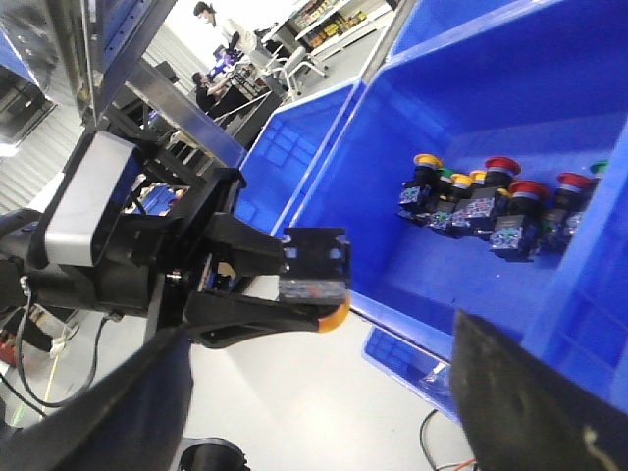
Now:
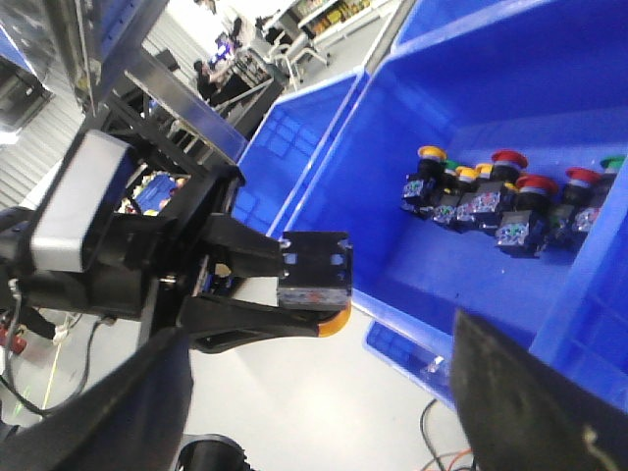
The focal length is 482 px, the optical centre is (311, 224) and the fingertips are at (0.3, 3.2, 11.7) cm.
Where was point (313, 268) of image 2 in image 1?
[312, 261]
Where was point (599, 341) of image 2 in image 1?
[588, 337]
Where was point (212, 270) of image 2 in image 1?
[215, 268]
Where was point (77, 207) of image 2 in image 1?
[87, 204]
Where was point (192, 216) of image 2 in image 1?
[196, 216]
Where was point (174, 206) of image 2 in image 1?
[176, 206]
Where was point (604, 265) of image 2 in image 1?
[592, 263]
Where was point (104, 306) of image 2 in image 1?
[112, 302]
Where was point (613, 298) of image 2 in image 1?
[601, 295]
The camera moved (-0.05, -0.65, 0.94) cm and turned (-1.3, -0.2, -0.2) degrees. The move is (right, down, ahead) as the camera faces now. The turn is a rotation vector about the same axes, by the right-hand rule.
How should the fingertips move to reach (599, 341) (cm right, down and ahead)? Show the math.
Match in image 1: (588, 337)
Lens distortion: small, but the point shifts too little to triangulate reliably
Depth ≈ 26.9 cm
Right of the camera ≈ 15.9 cm
Down from the camera ≈ 6.5 cm
Offset = (right, down, depth) - fingertips = (15.9, 6.5, 26.9) - (0.3, 3.2, 11.7) = (15.6, 3.3, 15.2) cm
Would the fingertips close on that exact spot? no
